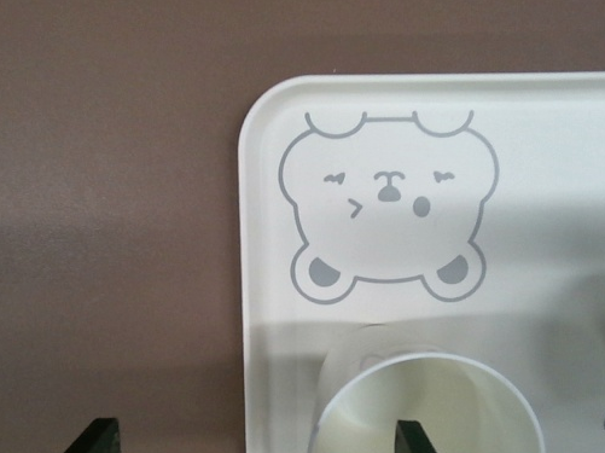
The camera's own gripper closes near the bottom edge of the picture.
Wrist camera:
how far is the tray at (572, 214) off the gripper centerline, left or right?
0.148 m to the right.
how far is the cup at (464, 420) off the gripper centerline, left or right?
0.088 m to the right.
If the gripper moves 0.02 m in the direction it points, is it still short of the cup at (464, 420), or not? True or false?
True.
on the wrist cam picture how far up or down is the tray at (572, 214) from where the fingers aim
0.083 m up.
what's the forward distance to the tray at (572, 214) from the fingertips along the gripper's axis
Approximately 0.066 m.
